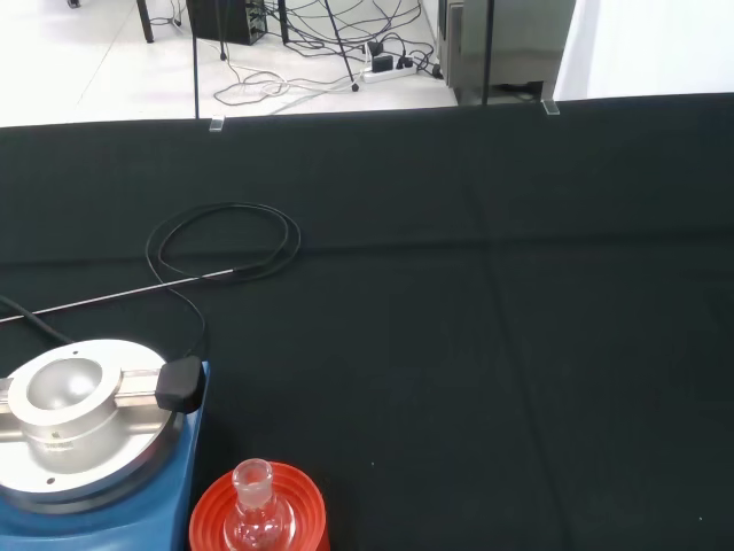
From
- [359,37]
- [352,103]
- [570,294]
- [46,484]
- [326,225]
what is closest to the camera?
[46,484]

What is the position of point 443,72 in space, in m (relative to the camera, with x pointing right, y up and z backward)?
(0.245, 0.686, -2.366)

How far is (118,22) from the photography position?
281.2 centimetres

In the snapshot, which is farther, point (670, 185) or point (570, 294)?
point (670, 185)

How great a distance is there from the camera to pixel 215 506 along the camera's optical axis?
50.0 cm

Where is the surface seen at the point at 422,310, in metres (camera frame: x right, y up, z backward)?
(0.054, -0.035, -0.716)

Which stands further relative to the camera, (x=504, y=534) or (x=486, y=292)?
(x=486, y=292)

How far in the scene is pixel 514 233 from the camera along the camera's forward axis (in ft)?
2.67

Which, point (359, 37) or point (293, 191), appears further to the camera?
point (359, 37)

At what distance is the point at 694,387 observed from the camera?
63.9 cm

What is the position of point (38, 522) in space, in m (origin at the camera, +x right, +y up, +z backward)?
(-0.221, -0.164, -0.471)

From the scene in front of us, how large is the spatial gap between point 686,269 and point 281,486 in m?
0.50

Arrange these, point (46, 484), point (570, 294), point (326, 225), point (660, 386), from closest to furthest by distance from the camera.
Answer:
point (46, 484) < point (660, 386) < point (570, 294) < point (326, 225)

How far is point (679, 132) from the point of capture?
98.7 cm

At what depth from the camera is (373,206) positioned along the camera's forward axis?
85.9 cm

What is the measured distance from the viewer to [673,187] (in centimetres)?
88.3

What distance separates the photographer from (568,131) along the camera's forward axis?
992 millimetres

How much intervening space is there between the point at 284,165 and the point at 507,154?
29.9 centimetres

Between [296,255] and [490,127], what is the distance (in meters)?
0.38

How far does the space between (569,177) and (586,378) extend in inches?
13.46

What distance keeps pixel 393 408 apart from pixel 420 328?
0.10 m

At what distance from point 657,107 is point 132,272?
0.78 m

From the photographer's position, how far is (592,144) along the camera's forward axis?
0.96m
